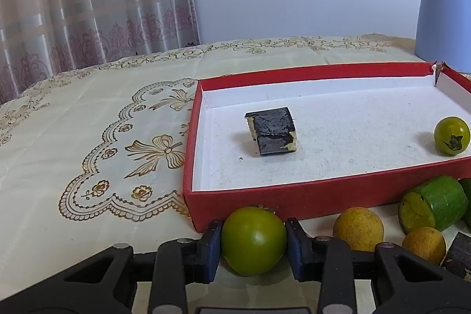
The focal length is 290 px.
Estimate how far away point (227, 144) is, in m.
0.251
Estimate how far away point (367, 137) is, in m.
0.244
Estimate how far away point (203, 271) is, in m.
0.095
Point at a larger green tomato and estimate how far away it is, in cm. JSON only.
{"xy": [254, 241], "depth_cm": 12.7}
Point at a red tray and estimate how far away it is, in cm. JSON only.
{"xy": [352, 188], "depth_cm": 16.0}
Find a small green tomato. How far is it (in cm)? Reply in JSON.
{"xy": [451, 135], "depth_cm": 19.9}
